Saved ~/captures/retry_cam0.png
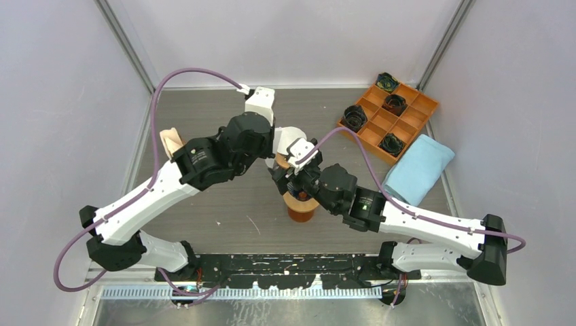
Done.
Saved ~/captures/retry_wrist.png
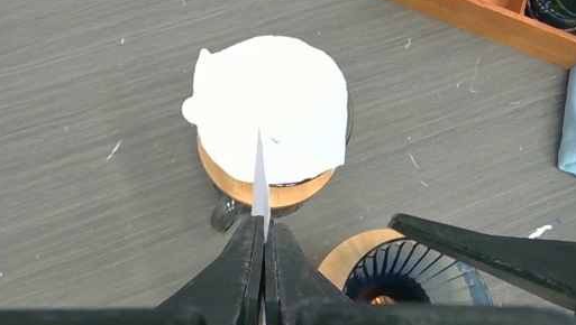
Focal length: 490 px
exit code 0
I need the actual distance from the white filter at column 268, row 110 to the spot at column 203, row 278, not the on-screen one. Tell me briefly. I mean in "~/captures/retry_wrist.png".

My estimate is 23.0 centimetres.

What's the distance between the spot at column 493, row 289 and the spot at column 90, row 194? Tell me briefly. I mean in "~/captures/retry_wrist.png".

About 41.4 centimetres.

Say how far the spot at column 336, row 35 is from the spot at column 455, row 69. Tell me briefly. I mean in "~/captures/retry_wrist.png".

About 13.9 centimetres apart.

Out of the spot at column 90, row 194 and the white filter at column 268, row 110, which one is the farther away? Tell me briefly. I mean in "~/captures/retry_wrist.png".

The spot at column 90, row 194 is further away.

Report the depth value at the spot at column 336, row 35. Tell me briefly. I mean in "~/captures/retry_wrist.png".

54.9 centimetres from the camera.

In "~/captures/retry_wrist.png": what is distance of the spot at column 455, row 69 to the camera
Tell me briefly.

The spot at column 455, row 69 sits about 55.3 centimetres away.

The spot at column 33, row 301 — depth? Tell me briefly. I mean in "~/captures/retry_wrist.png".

That's 44.3 centimetres.

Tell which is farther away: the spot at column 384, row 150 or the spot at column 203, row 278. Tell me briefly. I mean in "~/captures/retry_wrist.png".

I'd go with the spot at column 384, row 150.

